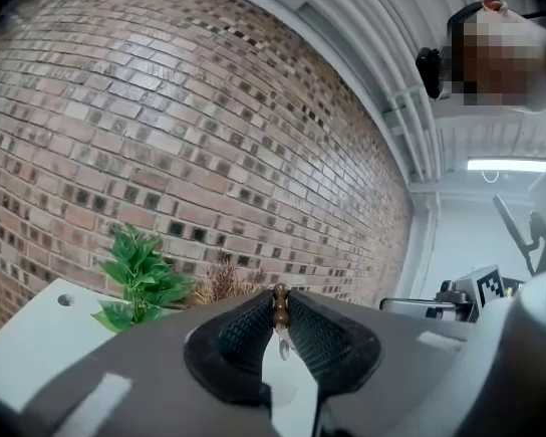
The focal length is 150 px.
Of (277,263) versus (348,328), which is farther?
(277,263)

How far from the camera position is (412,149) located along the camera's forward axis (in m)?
1.332

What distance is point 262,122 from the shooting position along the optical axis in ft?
1.851

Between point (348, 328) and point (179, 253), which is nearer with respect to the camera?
point (348, 328)

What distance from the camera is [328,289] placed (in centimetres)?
91.1

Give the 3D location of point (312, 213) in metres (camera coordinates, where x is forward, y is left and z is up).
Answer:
(0.756, -0.202, 0.026)

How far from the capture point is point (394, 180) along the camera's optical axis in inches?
59.26

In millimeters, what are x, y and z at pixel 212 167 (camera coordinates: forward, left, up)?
(486, 207, 175)

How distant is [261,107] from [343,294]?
1.310 meters

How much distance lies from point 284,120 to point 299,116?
108 millimetres

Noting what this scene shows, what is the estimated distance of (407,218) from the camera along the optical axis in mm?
2100

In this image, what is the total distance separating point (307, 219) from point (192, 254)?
53.3 centimetres

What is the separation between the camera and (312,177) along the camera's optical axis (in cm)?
73.5

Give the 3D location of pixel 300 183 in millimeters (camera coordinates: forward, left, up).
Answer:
(697, -130, 166)

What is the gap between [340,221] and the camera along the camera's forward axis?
899mm

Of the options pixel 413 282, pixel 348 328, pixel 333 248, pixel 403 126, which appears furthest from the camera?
pixel 413 282

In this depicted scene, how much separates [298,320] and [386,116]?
2.304 meters

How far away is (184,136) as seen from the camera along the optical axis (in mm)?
424

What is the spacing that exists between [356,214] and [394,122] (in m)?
1.404

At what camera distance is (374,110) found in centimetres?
113.2

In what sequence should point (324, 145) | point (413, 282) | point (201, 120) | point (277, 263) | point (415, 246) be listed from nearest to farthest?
1. point (201, 120)
2. point (277, 263)
3. point (324, 145)
4. point (413, 282)
5. point (415, 246)

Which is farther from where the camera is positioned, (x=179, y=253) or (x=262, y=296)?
(x=179, y=253)

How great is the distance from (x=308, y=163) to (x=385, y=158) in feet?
3.980
